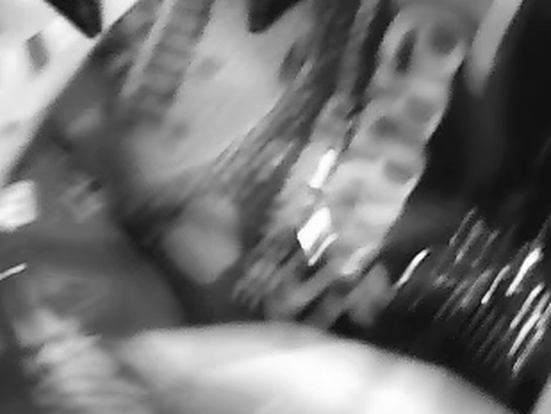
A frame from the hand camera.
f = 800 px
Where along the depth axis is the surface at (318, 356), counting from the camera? Approx. 17.0 centimetres
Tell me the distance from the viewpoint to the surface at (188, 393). Approx. 16.8 centimetres
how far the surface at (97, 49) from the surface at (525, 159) Approx. 9.8 centimetres
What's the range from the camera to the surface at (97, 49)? Approx. 18.0 centimetres
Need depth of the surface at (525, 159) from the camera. Approx. 18.1 centimetres
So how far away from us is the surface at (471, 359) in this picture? Approx. 17.5 centimetres
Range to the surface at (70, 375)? Approx. 16.8 centimetres
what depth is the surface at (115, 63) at Approx. 18.1 centimetres
